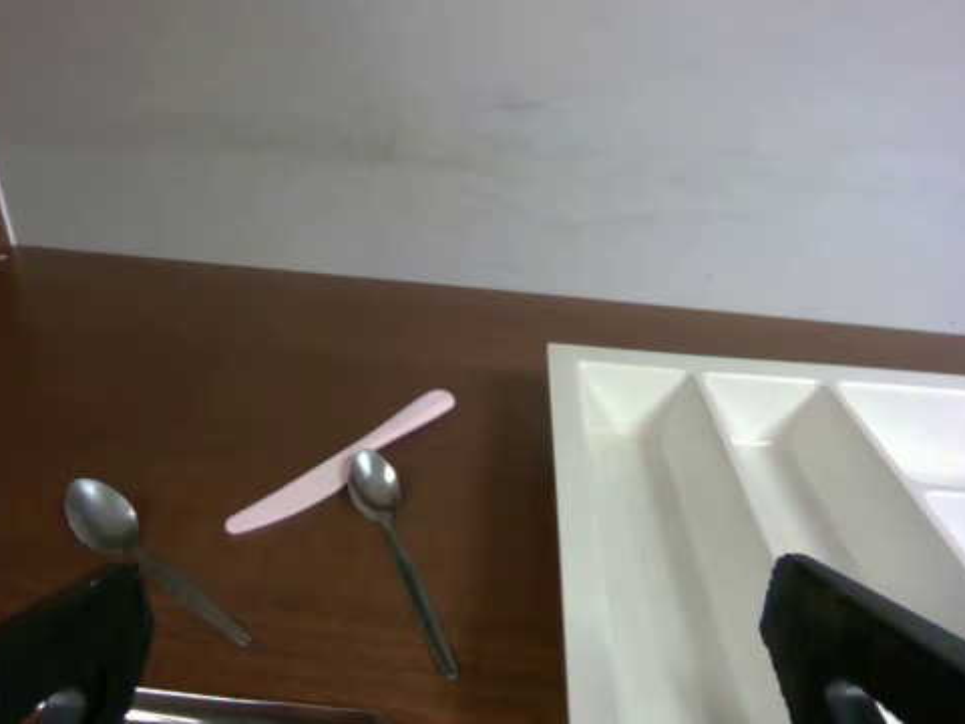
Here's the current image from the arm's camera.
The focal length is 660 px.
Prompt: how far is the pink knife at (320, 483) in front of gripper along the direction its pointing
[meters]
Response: 0.231 meters

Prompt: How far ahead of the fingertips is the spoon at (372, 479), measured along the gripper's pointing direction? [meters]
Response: 0.216 meters

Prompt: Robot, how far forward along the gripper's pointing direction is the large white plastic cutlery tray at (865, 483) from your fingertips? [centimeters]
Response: 21.3 centimeters

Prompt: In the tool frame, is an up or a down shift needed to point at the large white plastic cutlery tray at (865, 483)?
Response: down

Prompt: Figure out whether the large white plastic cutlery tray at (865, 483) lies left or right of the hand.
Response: right

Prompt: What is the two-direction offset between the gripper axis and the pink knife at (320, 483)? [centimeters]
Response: left by 8.0 centimeters, down by 15.1 centimeters

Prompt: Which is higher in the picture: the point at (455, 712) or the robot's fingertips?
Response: the robot's fingertips

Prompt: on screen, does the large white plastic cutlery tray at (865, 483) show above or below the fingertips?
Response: above

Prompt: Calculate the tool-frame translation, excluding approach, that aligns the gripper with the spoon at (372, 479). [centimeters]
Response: left by 4.8 centimeters, down by 13.7 centimeters

